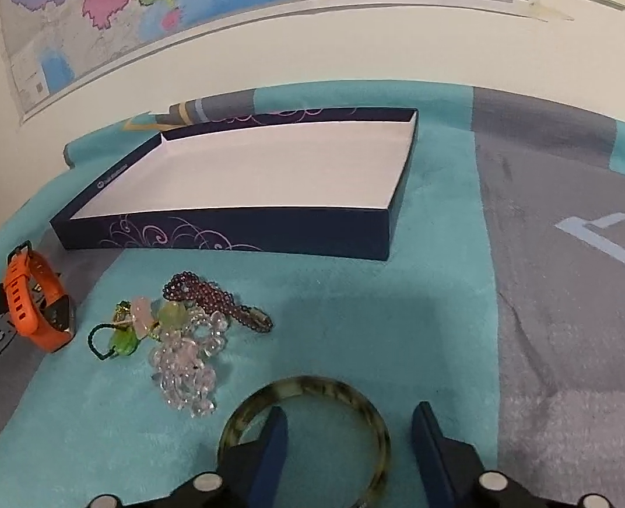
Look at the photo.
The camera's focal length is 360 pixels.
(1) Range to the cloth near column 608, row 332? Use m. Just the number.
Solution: 0.125
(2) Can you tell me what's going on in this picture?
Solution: A gripper hovers over a teal and grey fabric surface holding a round bangle, a small pile of beaded jewelry, an orange-strapped watch and an open, shallow dark box with a white interior.
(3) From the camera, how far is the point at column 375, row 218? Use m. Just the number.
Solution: 0.173
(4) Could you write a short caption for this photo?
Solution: A robot gripper reaches toward a bangle beside beaded jewelry and an open box.
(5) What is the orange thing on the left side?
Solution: A watch with an orange strap
